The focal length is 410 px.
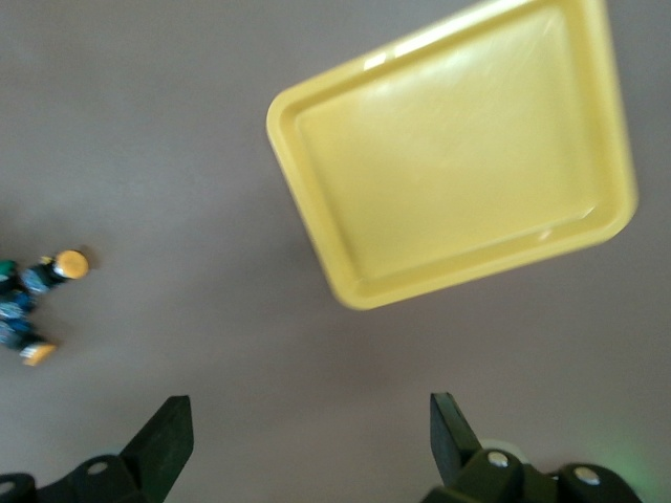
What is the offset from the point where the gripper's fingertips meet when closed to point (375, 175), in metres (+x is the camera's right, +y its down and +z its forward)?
(0.054, -0.148, 0.300)

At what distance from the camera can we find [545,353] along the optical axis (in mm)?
514

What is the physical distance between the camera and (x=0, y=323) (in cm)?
57.0

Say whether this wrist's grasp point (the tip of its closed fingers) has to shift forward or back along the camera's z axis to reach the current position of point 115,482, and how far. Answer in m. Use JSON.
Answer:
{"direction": "back", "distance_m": 0.067}

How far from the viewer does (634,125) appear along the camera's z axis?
41.1 centimetres

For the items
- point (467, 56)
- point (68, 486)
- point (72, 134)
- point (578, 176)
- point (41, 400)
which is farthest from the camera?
point (41, 400)

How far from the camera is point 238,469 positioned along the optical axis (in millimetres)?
658

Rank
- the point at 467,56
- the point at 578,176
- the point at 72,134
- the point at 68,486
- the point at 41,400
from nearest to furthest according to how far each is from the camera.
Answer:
the point at 68,486
the point at 467,56
the point at 578,176
the point at 72,134
the point at 41,400

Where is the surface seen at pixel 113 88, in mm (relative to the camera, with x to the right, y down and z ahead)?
(-259, -190, 464)

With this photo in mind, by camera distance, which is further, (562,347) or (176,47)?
(562,347)

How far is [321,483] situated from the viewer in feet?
2.11

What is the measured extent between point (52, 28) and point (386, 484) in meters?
0.75

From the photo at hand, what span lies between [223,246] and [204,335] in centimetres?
14.2

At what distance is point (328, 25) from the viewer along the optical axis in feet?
1.36

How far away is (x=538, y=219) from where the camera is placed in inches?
18.09

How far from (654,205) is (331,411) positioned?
1.564ft

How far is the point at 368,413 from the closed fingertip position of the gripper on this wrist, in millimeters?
455

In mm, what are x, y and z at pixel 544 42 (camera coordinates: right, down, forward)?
(204, -209, 397)

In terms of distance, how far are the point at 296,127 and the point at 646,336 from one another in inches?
19.23

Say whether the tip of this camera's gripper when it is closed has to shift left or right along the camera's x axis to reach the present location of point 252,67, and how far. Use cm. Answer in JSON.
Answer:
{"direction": "left", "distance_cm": 8.2}

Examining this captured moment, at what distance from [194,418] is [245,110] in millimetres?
468

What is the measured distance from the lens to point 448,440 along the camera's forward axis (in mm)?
123

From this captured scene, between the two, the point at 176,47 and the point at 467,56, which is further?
the point at 176,47

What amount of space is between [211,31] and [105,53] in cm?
12.9

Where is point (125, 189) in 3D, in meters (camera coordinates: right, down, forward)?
(-0.268, -0.081, 0.508)

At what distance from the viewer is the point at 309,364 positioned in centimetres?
56.5

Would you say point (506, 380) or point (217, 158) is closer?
point (217, 158)
